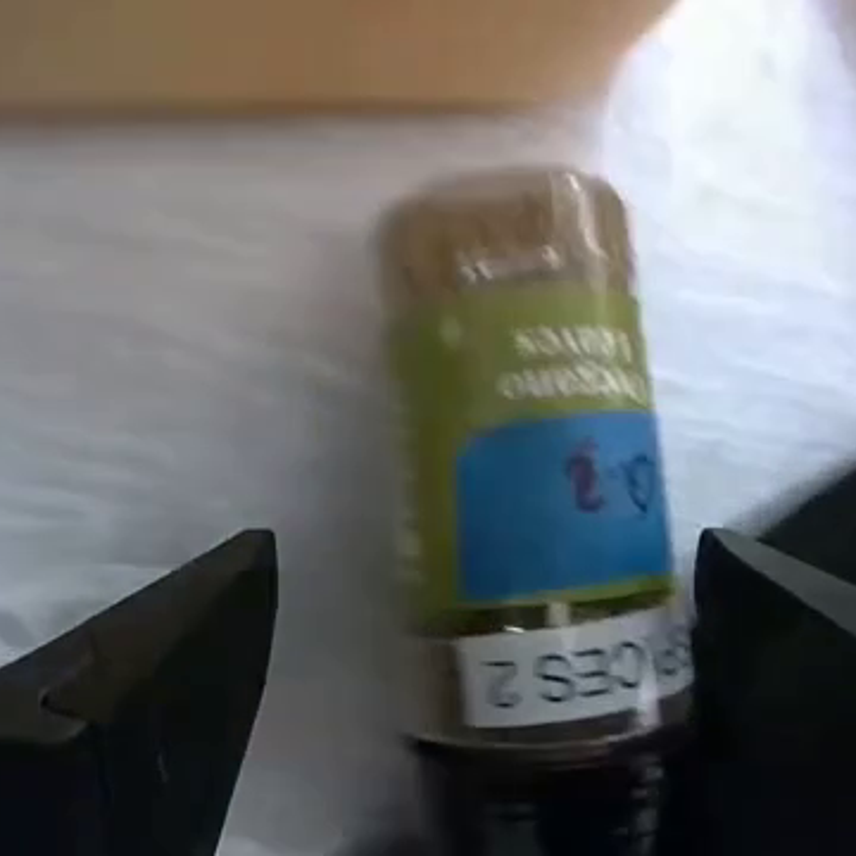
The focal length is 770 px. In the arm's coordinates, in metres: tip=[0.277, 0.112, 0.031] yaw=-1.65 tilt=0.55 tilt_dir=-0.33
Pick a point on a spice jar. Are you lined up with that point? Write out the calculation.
Spice jar: at (526, 441)
Where the gripper would land: (495, 569)
Offset right in the image ≈ 0.005 m
Offset up in the image ≈ 0.017 m
Image right, in the arm's axes = (cos(yaw), sin(yaw)) = (cos(-1.65), sin(-1.65)) = (-0.079, -0.997)
Image up, in the arm's axes = (-sin(yaw), cos(yaw)) = (0.997, -0.079)
Move = offset right × image right + offset up × image up = 0.005 × (-0.079, -0.997) + 0.017 × (0.997, -0.079) = (0.017, -0.006) m
Goal = tip + move = (0.277, 0.112) + (0.017, -0.006) = (0.294, 0.106) m
Length of the move = √(0.017² + (-0.006)²) = 0.018 m
Lined up (within 0.02 m)? 0.018 < 0.02, so yes
